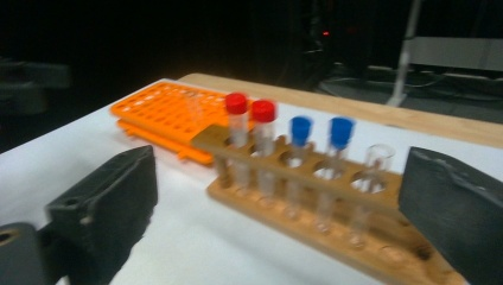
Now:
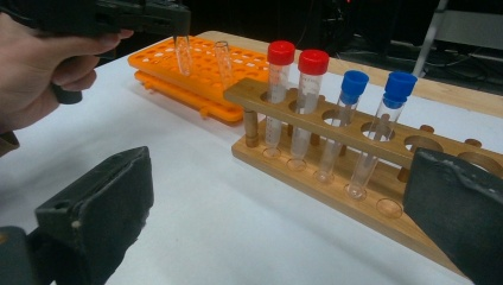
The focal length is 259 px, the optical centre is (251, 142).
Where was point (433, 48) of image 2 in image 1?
[410, 70]
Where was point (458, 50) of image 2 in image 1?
[434, 71]
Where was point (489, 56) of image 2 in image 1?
[462, 75]
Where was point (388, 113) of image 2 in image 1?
[337, 152]
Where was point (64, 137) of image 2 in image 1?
[45, 190]
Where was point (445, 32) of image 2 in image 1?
[418, 56]
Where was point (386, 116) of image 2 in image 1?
[336, 155]
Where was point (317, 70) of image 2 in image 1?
[268, 118]
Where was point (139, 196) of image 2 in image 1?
on the gripper
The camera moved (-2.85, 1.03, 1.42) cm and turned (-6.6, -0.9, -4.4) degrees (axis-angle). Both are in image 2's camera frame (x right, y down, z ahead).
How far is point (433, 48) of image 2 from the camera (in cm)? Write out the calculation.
Match in image 1: (410, 70)
Lens distortion: small
With the camera's turn undone = (410, 70) rotated by (6.6, 0.9, 4.4) degrees = (428, 49)
Parallax in x = 428 - 433 = -5 px, too small to triangulate
Estimated depth ≈ 179.5 cm
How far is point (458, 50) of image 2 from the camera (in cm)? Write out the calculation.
Match in image 1: (434, 71)
Lens distortion: small
With the camera's turn undone = (434, 71) rotated by (6.6, 0.9, 4.4) degrees = (453, 52)
Parallax in x = 453 - 458 = -5 px, too small to triangulate
Estimated depth ≈ 173.4 cm
